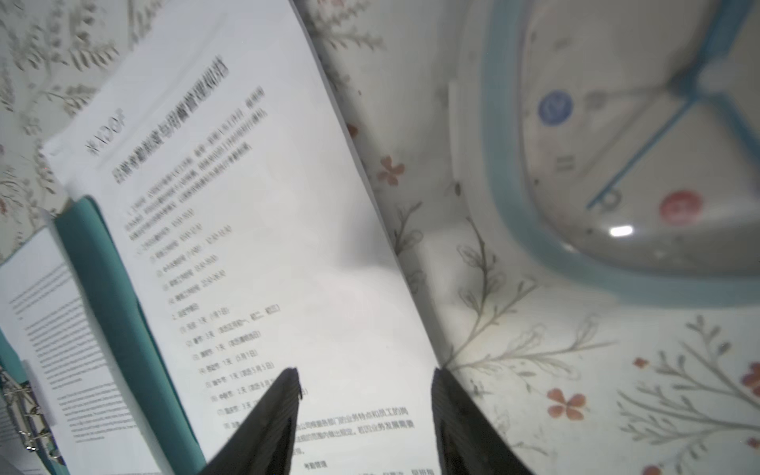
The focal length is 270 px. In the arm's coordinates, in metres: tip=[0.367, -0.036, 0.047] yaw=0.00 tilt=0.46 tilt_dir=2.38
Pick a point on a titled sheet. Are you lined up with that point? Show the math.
Titled sheet: pixel (267, 246)
Spot straight below the gripper: (389, 331)
Offset right in the image ≈ -0.067 m
Offset up in the image ≈ 0.035 m
Image right, in the arm's axes = (cos(yaw), sin(yaw)) = (cos(0.00), sin(0.00)) = (1.000, 0.000)
Image up, in the arm's axes = (-sin(yaw), cos(yaw)) = (0.000, 1.000)
Move = offset right · image right + offset up · image up = -0.067 · (1.000, 0.000) + 0.035 · (0.000, 1.000) = (-0.067, 0.035) m
Goal = tip + move = (0.367, -0.036) + (-0.067, 0.035) = (0.300, -0.001) m
Distance to move = √((-0.067)² + 0.035²) = 0.076 m
Lined up (within 0.02 m)? 0.076 ≥ 0.02, so no
